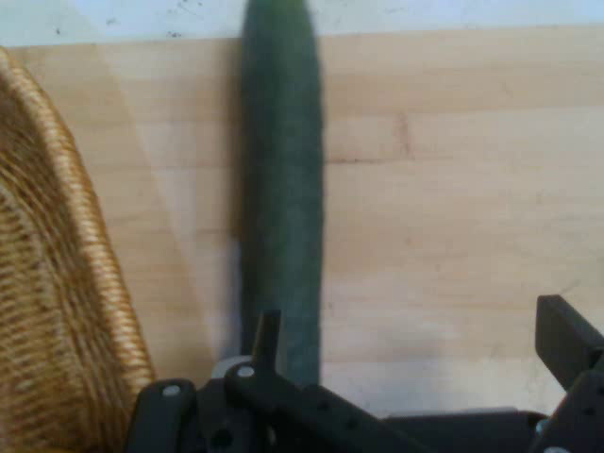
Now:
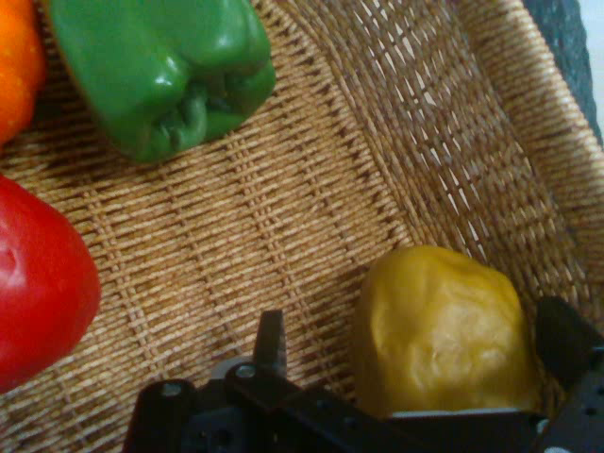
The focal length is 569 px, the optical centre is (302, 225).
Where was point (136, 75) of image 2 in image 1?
out of view
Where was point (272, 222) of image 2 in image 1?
out of view
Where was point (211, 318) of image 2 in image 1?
out of view
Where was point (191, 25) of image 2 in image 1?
out of view
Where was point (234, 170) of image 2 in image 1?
out of view
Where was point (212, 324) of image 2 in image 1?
out of view
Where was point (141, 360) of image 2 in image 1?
out of view
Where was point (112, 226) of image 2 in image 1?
out of view
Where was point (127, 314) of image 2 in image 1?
out of view
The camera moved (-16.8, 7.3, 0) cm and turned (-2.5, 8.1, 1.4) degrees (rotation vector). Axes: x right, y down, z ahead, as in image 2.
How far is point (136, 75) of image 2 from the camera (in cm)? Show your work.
Match in image 1: out of view, so can't triangulate
Depth by eye ≈ 17.4 cm
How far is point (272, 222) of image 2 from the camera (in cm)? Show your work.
Match in image 1: out of view, so can't triangulate
Depth by eye ≈ 23.3 cm
